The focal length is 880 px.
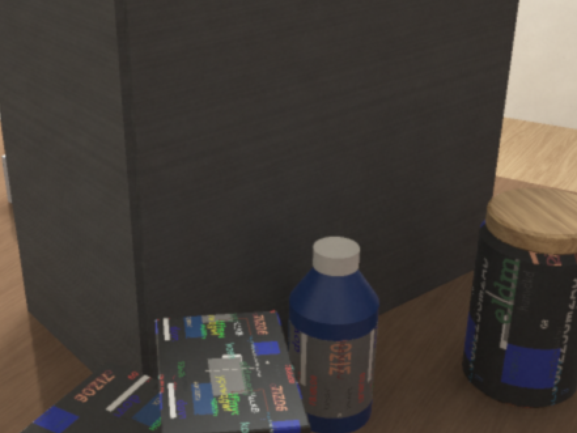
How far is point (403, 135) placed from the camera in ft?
2.25

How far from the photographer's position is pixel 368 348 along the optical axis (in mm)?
590

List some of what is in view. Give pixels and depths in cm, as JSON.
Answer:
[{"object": "jar", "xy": [533, 296], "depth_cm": 59.7}, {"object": "bottle", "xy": [334, 339], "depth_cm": 57.5}]

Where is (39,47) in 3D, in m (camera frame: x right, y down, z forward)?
(-0.165, -0.112, 0.573)

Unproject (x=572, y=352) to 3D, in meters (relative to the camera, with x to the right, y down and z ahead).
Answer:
(0.194, 0.094, 0.622)

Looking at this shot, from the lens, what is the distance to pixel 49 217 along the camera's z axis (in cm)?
64.5

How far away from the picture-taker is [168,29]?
0.51 metres

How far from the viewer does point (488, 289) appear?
24.31 inches

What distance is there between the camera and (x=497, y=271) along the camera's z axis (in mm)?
605

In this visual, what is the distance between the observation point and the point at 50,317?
704 millimetres

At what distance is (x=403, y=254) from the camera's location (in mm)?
741
